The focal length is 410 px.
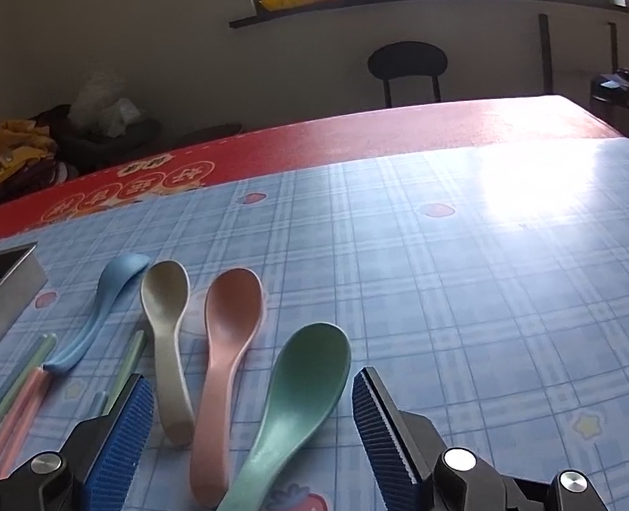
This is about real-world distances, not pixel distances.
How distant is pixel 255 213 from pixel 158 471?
25.3 cm

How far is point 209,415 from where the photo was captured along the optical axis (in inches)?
6.59

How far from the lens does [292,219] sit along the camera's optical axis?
0.35 m

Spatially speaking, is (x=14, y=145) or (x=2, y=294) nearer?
(x=2, y=294)

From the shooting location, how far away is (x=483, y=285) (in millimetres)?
237

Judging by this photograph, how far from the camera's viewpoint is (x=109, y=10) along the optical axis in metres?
1.07

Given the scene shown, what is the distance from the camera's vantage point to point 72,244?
1.325 ft

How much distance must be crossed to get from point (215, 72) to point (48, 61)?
639mm

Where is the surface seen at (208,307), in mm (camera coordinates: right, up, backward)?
(-64, -31, -241)

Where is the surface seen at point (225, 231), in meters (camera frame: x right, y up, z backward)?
(-0.077, 0.021, -0.352)

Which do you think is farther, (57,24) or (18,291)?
(57,24)

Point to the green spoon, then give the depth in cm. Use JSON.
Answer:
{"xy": [276, 425], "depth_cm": 16.4}

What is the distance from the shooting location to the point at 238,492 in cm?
13.2

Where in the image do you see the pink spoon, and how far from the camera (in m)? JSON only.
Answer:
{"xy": [224, 361], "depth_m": 0.198}

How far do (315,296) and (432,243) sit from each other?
0.09m

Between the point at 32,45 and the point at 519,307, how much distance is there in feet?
5.35

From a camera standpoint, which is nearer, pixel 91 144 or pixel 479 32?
pixel 91 144

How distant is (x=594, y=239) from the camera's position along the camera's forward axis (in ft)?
0.82

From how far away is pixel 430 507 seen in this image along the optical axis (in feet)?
0.22
